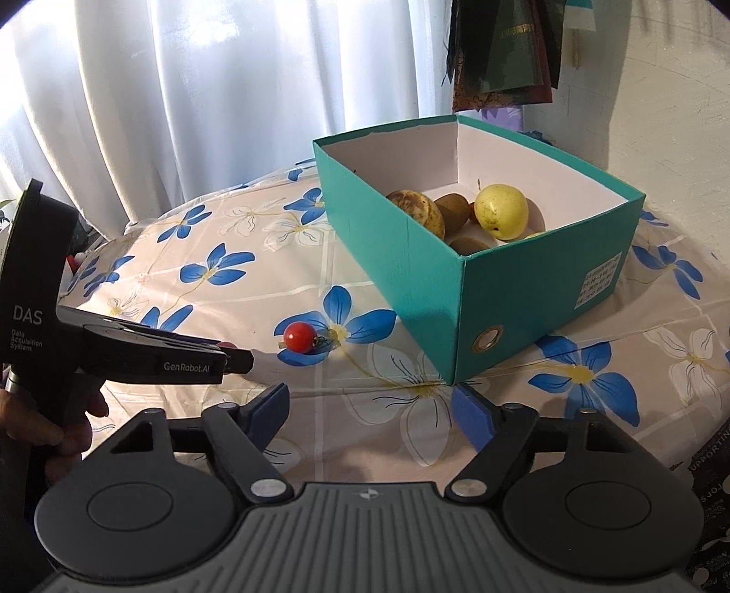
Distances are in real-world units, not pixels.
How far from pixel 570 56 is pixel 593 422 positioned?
0.660 meters

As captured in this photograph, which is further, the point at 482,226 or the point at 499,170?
the point at 499,170

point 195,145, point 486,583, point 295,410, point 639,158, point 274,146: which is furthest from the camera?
point 274,146

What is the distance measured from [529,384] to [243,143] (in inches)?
25.20

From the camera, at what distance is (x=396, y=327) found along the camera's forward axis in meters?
0.284

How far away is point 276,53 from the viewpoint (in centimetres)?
48.1

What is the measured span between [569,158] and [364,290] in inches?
9.68

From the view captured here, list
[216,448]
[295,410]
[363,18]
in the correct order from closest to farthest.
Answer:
[216,448], [295,410], [363,18]

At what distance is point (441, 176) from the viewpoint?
0.458m

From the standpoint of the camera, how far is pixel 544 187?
0.320m

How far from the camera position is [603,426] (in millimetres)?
70

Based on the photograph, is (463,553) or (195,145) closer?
(463,553)

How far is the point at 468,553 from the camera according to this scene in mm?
40

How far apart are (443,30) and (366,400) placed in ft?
2.179

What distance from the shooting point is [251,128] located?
1.882 feet

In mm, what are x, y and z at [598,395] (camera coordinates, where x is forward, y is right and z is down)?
(206, 170, 66)

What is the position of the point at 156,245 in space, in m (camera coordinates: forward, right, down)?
(0.475, -0.349, -0.102)

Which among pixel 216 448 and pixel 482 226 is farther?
pixel 482 226

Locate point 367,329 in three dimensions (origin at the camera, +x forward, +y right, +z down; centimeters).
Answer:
(28.6, -0.2, 1.8)

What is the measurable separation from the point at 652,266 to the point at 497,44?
34.7 cm

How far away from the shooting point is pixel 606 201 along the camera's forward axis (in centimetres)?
24.7

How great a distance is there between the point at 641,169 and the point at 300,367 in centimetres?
57.7

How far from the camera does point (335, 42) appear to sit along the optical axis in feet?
1.622
